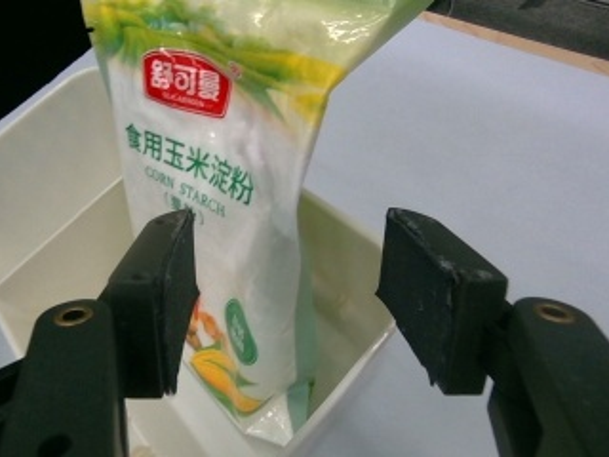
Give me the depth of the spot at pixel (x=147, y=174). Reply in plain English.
The camera sees the spot at pixel (x=147, y=174) at a depth of 167 millimeters.
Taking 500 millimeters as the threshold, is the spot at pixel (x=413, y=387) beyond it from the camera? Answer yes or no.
no
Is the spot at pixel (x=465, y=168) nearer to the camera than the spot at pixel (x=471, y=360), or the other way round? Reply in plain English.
Of the two, the spot at pixel (x=471, y=360) and the spot at pixel (x=465, y=168), the one nearest the camera is the spot at pixel (x=471, y=360).
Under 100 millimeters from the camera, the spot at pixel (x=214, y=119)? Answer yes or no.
no
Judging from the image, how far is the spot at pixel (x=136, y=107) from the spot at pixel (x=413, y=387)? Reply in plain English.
The spot at pixel (x=413, y=387) lies at a distance from the spot at pixel (x=136, y=107) of about 179 millimeters.
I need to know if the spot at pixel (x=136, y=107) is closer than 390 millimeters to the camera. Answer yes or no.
yes
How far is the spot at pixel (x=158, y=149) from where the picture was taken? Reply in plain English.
In camera coordinates, the spot at pixel (x=158, y=149) has a depth of 158 millimeters.
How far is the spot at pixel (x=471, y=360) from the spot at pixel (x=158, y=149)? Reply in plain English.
The estimated distance from the spot at pixel (x=158, y=149) to the spot at pixel (x=471, y=360) is 130 millimeters.
